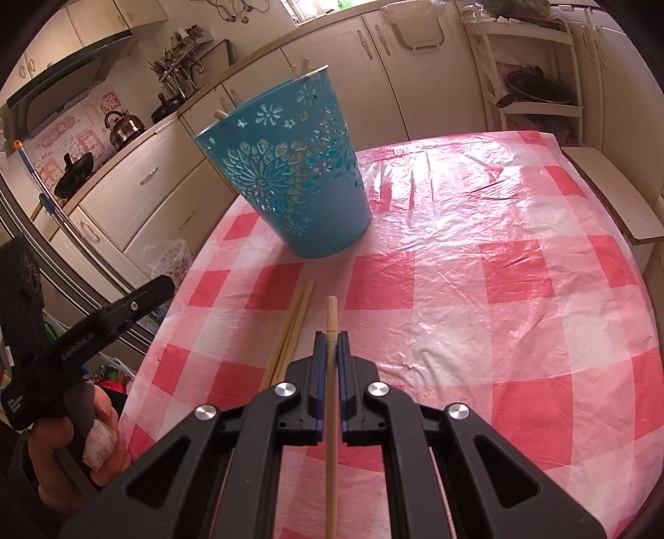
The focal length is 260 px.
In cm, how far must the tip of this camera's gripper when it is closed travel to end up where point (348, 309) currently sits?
7.2

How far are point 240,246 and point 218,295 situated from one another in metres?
0.079

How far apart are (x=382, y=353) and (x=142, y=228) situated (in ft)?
4.142

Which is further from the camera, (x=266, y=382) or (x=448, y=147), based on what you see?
(x=448, y=147)

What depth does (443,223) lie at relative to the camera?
214 millimetres

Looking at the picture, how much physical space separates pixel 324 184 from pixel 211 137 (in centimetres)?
9.5

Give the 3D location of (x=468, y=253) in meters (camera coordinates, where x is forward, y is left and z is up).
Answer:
(0.183, -0.109, 0.019)

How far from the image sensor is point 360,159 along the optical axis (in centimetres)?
35.3

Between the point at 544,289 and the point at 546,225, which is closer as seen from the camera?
the point at 544,289

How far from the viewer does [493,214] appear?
0.195 metres

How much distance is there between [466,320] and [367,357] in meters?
0.072

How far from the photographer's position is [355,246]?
242mm

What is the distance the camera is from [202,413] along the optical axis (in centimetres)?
6.0

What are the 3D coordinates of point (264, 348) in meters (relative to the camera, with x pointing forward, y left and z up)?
(0.205, 0.057, -0.060)

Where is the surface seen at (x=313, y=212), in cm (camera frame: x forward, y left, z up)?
(20.7, 1.5, 5.4)

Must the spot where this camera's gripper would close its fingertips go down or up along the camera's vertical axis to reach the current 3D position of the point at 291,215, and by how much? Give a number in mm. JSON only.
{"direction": "up", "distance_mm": 88}

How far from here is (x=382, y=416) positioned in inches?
2.64

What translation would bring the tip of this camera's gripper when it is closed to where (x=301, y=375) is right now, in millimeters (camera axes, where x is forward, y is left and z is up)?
(-41, 12, 1)

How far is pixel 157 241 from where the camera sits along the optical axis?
3.393 ft

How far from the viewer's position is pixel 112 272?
0.587 metres

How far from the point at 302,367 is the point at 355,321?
0.331 ft

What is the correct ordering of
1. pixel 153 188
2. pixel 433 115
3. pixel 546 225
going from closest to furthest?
1. pixel 546 225
2. pixel 433 115
3. pixel 153 188

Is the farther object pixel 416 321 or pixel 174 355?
pixel 174 355

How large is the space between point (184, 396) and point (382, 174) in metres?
0.341

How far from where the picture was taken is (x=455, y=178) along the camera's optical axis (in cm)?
24.3

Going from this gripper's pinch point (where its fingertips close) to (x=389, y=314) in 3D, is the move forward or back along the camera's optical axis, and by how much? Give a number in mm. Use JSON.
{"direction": "forward", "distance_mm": 53}

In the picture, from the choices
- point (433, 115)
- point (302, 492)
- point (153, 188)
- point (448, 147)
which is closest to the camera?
point (302, 492)
